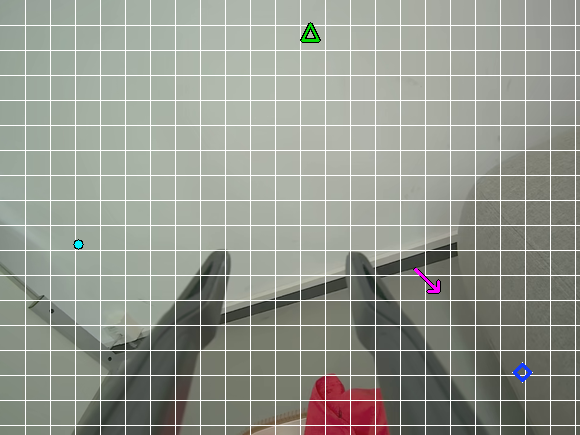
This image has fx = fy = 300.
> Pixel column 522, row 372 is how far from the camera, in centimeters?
Around 27.4 centimeters.
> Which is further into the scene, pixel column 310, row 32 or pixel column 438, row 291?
Looks like pixel column 438, row 291.
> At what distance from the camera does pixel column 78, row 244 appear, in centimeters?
Estimated at 82.5 centimeters.
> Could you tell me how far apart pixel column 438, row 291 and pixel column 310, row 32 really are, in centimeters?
Straight line: 58.8 centimeters.
